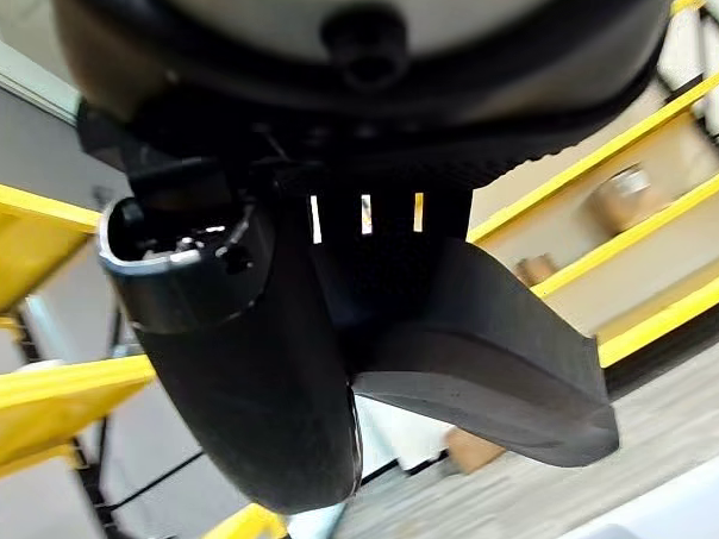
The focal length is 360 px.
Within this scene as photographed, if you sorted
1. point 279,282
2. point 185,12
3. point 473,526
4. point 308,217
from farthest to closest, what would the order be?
1. point 473,526
2. point 308,217
3. point 279,282
4. point 185,12

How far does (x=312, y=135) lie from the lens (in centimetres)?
6.1

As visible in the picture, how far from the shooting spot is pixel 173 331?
0.208 ft

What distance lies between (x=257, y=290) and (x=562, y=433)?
0.513ft

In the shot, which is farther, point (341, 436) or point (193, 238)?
point (341, 436)

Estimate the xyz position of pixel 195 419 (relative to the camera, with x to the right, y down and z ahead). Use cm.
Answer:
(-3.5, 3.2, 7.6)

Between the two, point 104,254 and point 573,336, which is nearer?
point 104,254

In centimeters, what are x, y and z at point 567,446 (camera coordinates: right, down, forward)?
(9.6, 8.2, 16.5)

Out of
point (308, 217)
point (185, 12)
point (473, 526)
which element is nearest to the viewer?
point (185, 12)

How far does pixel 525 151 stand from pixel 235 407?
77 millimetres

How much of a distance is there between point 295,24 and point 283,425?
0.244 ft

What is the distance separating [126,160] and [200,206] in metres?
0.014

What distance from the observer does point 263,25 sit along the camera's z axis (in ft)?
0.158

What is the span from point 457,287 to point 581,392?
0.078m

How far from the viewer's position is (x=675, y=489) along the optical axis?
0.985 ft

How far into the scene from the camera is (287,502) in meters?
0.086

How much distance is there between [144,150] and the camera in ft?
0.198

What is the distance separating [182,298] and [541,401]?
0.444 ft

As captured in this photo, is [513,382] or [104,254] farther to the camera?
[513,382]

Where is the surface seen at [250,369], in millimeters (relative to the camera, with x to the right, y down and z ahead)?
(-22, 20, 71)

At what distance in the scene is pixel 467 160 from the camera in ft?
0.232

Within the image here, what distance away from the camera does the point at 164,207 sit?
65 mm

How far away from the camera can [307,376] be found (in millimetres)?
79
